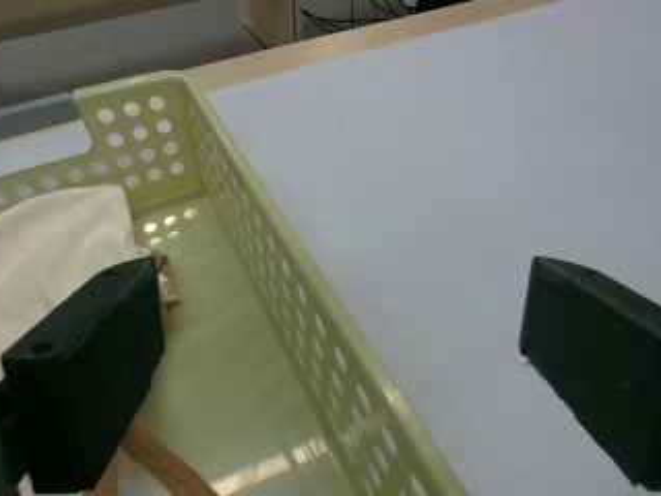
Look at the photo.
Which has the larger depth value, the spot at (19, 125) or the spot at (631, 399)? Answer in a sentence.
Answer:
Ranking the spot at (19, 125) and the spot at (631, 399) by depth, the farther comes out as the spot at (19, 125).
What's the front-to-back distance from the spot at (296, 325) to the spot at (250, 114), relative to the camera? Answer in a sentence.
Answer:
How much farther the spot at (250, 114) is than the spot at (296, 325) from the camera: 7.6 in.
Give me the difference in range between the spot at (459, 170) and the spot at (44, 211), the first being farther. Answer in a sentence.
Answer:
In this image, the spot at (459, 170) is behind the spot at (44, 211) by roughly 3.0 in.
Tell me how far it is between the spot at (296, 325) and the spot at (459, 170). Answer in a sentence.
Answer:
The real-world distance between the spot at (296, 325) and the spot at (459, 170) is approximately 7.8 in.
